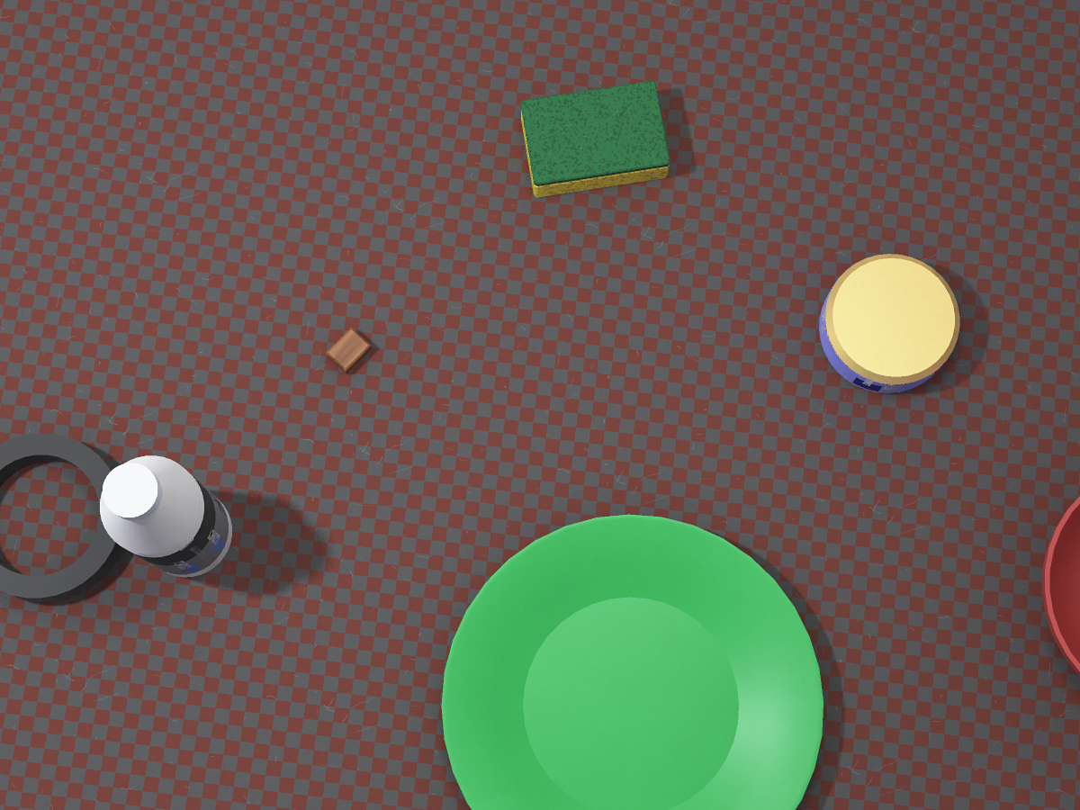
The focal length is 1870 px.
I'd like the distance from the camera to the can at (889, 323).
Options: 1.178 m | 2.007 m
1.178 m
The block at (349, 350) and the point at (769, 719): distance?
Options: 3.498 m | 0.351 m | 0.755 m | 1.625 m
0.351 m
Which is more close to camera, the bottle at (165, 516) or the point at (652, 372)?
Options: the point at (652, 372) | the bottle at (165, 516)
the bottle at (165, 516)
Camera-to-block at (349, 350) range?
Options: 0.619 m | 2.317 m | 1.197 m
1.197 m
